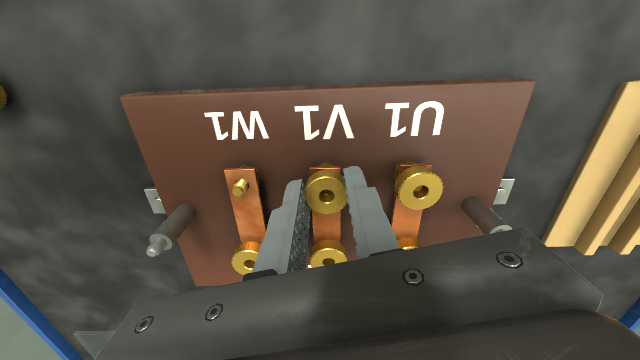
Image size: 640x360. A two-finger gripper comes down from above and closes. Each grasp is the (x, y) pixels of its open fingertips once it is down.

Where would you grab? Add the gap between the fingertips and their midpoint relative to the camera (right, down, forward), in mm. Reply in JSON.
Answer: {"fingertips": [[378, 195], [442, 154]], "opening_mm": 49, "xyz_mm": [60, -3, 161]}

